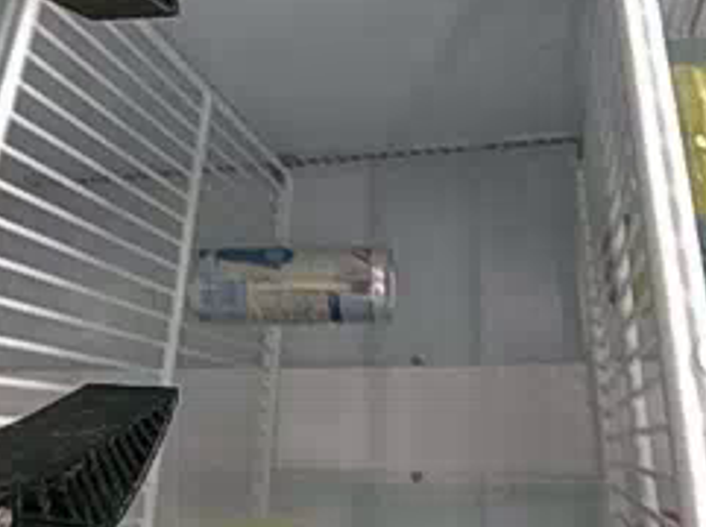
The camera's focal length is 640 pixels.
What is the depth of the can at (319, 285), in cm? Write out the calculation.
Actual span ≈ 12.9 cm
Opposite edges: (197, 285), (394, 285)
Span in the image = 394 − 197 = 197 px
Distance = focal length × actual span ÷ span in the image = 640 × 12.9 ÷ 197 = 41.9 cm
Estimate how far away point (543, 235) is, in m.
0.573
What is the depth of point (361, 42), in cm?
43.1
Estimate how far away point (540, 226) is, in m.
0.576
